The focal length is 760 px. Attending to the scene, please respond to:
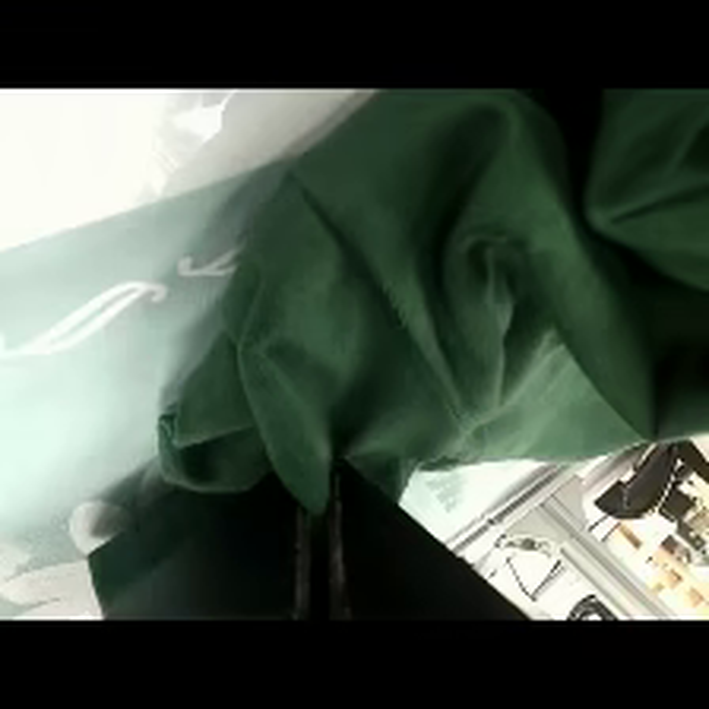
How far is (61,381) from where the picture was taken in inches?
5.77

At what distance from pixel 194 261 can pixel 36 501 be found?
0.066m

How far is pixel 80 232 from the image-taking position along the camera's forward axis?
0.411ft

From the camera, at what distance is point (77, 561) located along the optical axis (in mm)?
196

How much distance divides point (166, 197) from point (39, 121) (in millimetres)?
29

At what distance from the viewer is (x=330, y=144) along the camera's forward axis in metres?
0.150

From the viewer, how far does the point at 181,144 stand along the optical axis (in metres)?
0.126

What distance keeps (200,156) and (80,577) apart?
123 millimetres

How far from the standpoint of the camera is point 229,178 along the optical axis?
139mm

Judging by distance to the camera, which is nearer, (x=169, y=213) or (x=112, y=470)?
(x=169, y=213)

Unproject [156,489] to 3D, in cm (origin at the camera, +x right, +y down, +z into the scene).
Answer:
(-4.4, 3.1, 19.4)

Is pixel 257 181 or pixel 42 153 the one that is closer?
pixel 42 153

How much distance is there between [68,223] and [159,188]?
17 mm

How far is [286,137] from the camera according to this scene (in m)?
0.141

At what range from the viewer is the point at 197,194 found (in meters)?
0.137

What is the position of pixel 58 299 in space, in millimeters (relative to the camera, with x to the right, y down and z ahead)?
(-47, -12, 132)

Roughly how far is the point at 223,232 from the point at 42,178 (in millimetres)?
41

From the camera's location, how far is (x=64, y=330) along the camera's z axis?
13.8cm

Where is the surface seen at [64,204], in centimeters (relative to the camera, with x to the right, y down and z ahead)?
(-4.2, -2.6, 11.9)

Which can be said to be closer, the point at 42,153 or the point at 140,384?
the point at 42,153

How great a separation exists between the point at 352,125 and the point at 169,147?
0.135 ft
